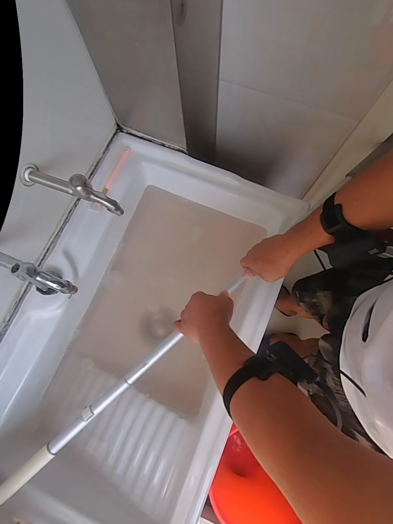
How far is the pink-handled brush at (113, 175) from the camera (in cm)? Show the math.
Edges: (128, 147), (94, 210)
Physical size across the view ≈ 17.5 cm
Apparent size = √((128 − 94)² + (210 − 147)²) = 72 px
Focal length ≈ 270 px
Distance = focal length × physical size ÷ apparent size = 270 × 17.5 ÷ 72 = 65.6 cm
